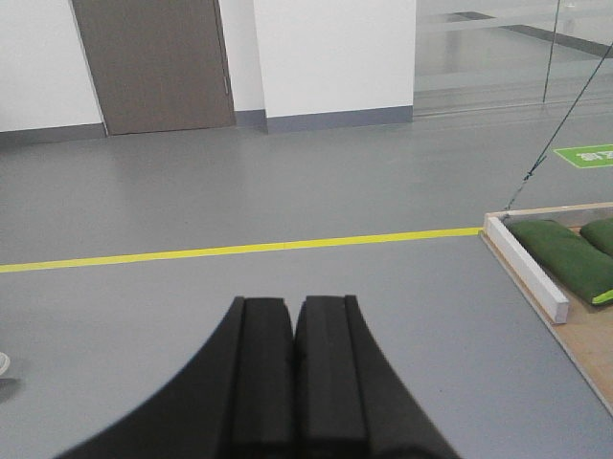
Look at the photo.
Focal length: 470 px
The distance from the camera to point (336, 443) is 0.08 m.
The photo places point (317, 182) at a depth of 2.29 m.
Taking depth into account, point (336, 443) and point (395, 191) are 2.10 m apart.
Measured in 3D, the distance from point (313, 286) to point (274, 50) is 1.77 m.
The range from the camera to point (395, 191) is 2.13 m.
